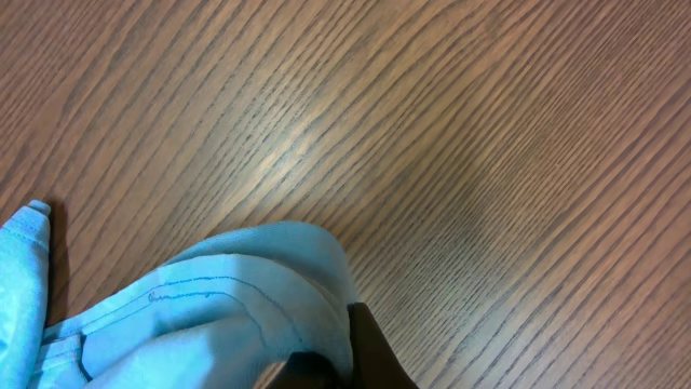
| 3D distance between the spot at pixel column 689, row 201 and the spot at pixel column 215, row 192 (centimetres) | 29.4 |
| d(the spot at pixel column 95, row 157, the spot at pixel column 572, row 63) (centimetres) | 30.0 |
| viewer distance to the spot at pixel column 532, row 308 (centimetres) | 22.0 |
